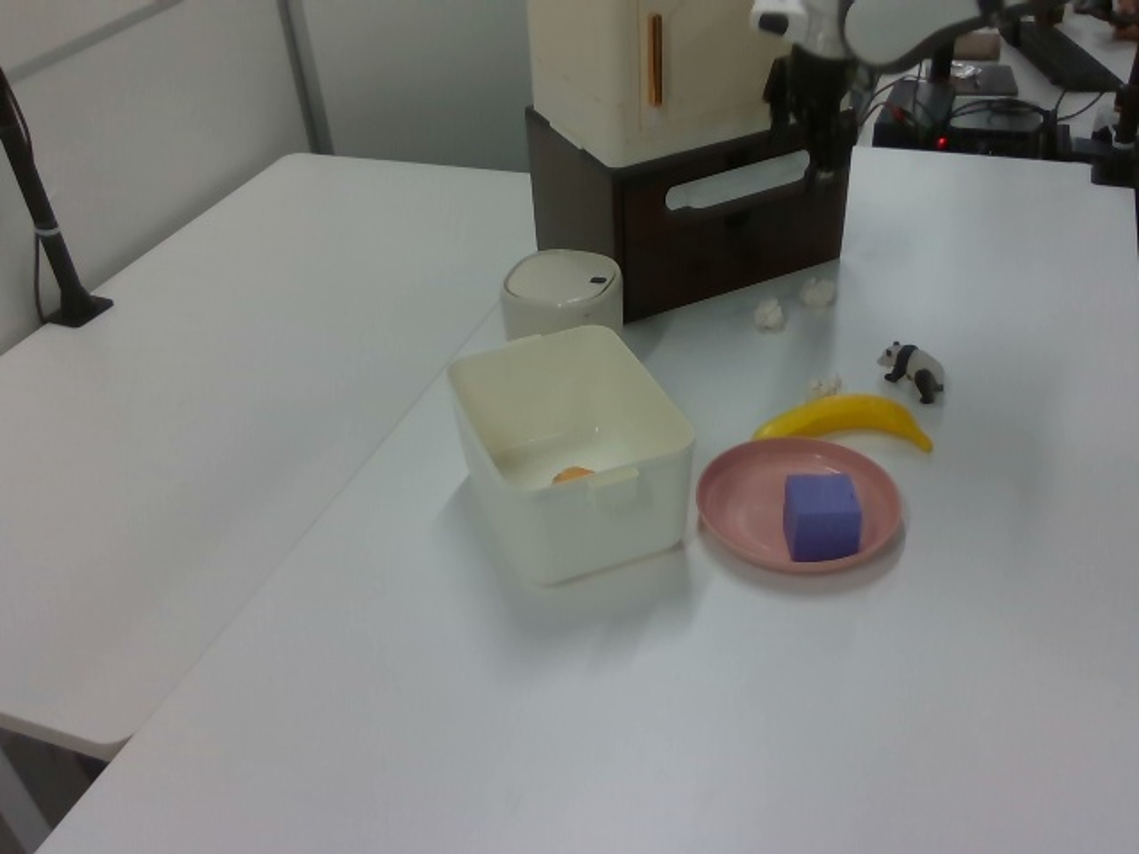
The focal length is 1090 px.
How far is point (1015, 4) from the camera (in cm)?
92.0
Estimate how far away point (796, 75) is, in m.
1.179
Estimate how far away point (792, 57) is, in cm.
117.7
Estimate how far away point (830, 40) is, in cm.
112.0
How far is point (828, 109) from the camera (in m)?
1.192
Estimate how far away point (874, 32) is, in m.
0.986
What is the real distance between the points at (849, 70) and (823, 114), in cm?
5.6
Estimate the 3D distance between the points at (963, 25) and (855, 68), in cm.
22.3
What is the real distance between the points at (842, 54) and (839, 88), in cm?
4.8
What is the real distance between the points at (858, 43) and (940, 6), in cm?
8.0
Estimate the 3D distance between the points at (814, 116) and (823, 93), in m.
0.039
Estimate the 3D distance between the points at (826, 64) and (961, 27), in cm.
21.2
